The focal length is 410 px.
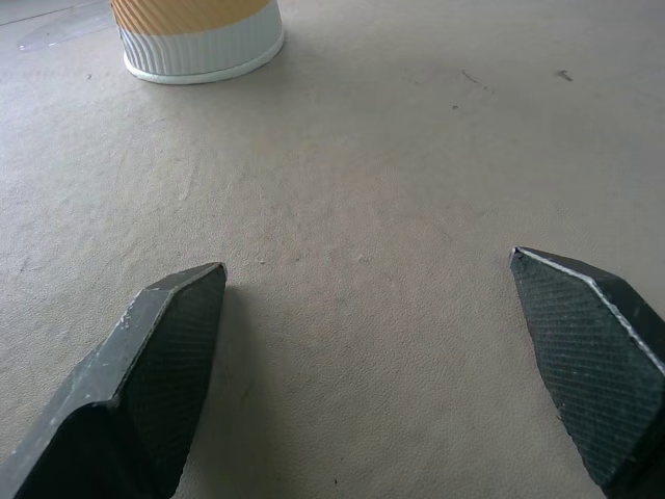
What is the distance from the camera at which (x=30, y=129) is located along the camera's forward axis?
16.0 centimetres

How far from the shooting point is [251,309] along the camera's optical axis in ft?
0.336

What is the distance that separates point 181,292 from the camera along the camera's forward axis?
0.077m

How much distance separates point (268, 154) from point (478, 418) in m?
0.104

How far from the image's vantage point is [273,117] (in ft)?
0.516

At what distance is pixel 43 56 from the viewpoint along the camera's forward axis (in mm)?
207

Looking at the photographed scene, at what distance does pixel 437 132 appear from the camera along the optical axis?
14.7 cm

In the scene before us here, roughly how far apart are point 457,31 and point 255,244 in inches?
6.35

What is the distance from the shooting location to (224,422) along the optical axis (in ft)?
0.279

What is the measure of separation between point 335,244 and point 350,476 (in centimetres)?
5.8

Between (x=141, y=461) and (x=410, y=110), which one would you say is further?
(x=410, y=110)

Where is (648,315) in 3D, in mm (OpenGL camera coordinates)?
(50, -10, -64)

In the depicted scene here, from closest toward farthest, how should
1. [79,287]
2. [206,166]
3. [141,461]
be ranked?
[141,461] < [79,287] < [206,166]

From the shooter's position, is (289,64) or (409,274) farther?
(289,64)

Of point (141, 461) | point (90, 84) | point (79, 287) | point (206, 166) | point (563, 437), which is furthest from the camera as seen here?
point (90, 84)

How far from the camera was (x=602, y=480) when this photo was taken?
0.065 m

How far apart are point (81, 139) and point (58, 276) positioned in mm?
69

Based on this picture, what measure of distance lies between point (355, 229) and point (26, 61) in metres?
0.204

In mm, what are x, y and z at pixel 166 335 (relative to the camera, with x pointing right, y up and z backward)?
(-28, -14, -69)

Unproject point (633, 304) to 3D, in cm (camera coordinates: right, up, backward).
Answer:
(4.9, -0.9, -6.6)

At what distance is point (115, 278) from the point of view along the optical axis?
108 millimetres

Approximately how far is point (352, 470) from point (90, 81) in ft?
0.654
